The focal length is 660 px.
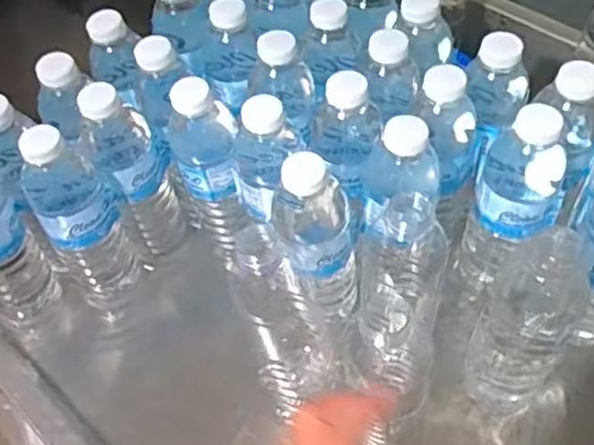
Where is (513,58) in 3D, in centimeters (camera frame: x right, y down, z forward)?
(16.8, -12.8, 52.0)

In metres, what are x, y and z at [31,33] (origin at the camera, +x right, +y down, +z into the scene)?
(-0.450, -0.321, 1.115)

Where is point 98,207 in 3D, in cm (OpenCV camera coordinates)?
(-16.6, -1.3, 54.9)

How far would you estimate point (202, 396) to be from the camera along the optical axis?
583mm

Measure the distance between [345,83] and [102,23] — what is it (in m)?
0.23

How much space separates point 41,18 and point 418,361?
0.90m

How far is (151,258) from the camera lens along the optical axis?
2.197 feet

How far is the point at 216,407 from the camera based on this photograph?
1.890ft

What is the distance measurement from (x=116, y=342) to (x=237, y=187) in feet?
0.66

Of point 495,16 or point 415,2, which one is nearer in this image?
point 415,2

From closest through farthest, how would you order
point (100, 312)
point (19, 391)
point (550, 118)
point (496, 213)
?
point (550, 118) → point (496, 213) → point (19, 391) → point (100, 312)

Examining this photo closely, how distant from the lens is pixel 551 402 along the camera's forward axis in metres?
0.55

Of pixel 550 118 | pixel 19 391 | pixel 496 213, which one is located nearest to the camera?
pixel 550 118

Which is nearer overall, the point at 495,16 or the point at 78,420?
the point at 78,420

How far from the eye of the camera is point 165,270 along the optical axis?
66.6cm

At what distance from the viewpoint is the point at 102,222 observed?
557 mm

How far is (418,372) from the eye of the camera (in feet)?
1.85

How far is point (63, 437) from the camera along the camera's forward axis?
56.1 cm

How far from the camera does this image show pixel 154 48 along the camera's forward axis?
54.4 centimetres

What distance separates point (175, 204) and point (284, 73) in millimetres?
170

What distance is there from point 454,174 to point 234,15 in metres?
0.23

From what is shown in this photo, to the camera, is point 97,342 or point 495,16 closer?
point 97,342

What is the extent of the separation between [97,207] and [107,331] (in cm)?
14.6
